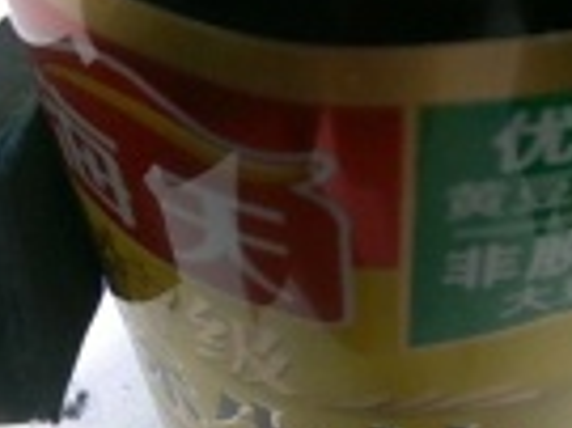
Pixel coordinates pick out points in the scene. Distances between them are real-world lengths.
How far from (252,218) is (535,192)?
16 millimetres

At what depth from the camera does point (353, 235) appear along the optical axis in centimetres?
5.3

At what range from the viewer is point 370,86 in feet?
0.15

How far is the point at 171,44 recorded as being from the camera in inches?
1.89

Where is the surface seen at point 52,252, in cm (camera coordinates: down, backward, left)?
(0.3, -8.2, 2.0)

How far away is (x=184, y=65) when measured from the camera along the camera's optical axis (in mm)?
49

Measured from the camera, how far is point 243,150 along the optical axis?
0.169ft

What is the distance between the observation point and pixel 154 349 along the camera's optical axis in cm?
7.6

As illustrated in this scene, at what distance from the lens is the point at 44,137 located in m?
0.08

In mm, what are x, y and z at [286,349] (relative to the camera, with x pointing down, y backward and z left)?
(9, -63, 0)

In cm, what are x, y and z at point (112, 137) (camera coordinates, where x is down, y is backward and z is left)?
(-0.5, -5.7, 1.1)

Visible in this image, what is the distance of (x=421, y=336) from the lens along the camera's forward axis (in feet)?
0.19

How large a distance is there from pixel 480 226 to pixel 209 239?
1.7cm

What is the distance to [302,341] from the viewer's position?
0.06m
